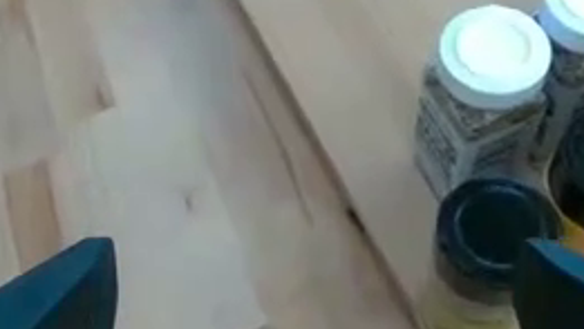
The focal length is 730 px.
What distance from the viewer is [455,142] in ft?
1.073

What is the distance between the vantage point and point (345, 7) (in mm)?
456

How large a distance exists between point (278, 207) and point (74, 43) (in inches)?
7.97

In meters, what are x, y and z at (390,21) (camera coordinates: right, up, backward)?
(0.060, 0.088, -0.448)

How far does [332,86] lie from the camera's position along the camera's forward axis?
428 mm

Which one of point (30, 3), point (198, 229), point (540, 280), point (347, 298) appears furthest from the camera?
point (30, 3)

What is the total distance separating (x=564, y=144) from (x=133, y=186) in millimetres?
273

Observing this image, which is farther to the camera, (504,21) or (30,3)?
(30,3)

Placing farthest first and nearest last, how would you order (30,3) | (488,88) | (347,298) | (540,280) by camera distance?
(30,3) → (347,298) → (488,88) → (540,280)

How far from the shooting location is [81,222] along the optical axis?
17.60 inches

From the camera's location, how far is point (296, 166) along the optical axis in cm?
45.5

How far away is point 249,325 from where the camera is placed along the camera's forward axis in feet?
1.340

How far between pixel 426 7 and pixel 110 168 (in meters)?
0.224

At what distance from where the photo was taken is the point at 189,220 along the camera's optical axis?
442 mm

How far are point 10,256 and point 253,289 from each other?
15.4cm

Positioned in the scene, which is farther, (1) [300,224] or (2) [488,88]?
(1) [300,224]

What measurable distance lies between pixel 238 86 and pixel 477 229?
10.08 inches

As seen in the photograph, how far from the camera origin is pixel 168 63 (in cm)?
50.1

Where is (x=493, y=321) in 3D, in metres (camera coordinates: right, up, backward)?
(0.078, -0.061, -0.289)

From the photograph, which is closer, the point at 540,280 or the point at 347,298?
the point at 540,280

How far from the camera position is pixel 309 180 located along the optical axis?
17.70 inches

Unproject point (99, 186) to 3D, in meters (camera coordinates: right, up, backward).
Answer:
(-0.123, -0.014, -0.458)

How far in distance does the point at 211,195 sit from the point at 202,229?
2.3 cm
